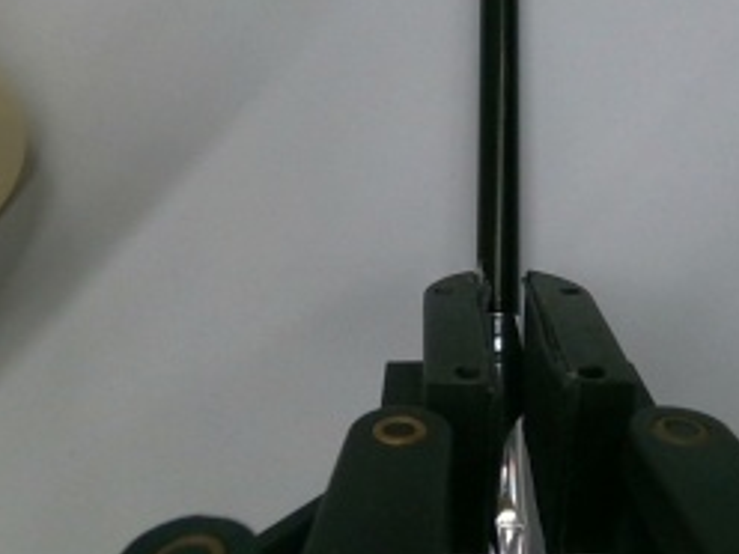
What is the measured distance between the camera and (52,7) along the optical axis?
146 millimetres

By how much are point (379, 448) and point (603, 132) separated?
0.08 m

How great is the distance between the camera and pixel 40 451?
0.13 m

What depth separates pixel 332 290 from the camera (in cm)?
12.2

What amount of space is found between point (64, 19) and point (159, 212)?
50 mm

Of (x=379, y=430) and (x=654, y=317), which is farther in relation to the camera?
(x=654, y=317)

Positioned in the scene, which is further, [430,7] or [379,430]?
[430,7]

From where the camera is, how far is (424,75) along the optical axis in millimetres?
127

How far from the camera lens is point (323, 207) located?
125 millimetres

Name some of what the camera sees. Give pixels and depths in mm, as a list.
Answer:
- brush [496,114]: 121 mm

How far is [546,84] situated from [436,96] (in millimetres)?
21

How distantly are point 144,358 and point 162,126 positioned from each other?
4.7cm

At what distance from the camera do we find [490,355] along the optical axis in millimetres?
81

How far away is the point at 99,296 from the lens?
0.13 m

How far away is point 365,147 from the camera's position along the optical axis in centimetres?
12.6

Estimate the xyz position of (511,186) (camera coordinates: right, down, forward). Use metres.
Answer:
(0.026, -0.017, 0.118)

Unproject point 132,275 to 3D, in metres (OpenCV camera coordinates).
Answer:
(-0.045, 0.000, 0.130)

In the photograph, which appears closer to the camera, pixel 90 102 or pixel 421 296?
pixel 421 296
